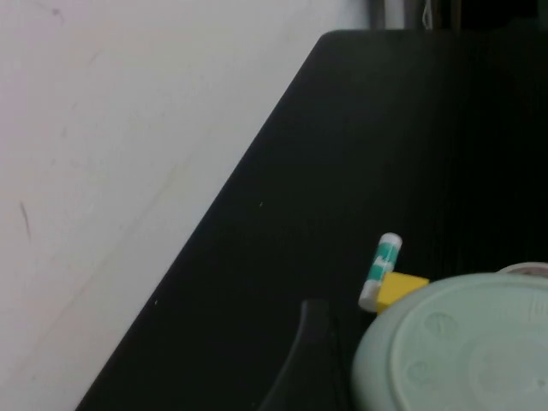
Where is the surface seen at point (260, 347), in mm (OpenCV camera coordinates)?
(-14, 129, 491)

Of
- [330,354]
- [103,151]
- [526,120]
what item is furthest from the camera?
[526,120]

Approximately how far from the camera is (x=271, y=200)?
0.637 metres

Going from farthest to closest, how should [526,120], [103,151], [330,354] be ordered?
1. [526,120]
2. [103,151]
3. [330,354]

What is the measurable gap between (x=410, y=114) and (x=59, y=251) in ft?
1.558

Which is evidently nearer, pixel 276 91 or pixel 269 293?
pixel 269 293

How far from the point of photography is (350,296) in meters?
0.500

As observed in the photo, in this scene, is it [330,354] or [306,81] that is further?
[306,81]

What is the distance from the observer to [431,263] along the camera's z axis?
0.505m

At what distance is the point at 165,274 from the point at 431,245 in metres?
0.285

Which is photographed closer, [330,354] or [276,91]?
[330,354]

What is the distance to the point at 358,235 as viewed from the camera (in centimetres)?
55.7

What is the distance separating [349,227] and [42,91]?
1.080ft

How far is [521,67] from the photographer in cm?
72.6

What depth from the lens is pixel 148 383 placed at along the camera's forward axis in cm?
49.5

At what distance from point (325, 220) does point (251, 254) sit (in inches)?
3.64

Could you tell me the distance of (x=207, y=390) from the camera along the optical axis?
1.558 feet

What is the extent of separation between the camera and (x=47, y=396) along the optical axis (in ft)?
1.511

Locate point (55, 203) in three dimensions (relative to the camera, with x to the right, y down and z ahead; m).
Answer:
(-0.175, -0.006, 0.417)

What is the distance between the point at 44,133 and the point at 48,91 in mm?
32

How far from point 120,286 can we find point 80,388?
0.100 meters

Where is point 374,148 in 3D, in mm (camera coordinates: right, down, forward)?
(126, -79, 663)

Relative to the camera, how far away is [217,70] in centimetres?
59.0
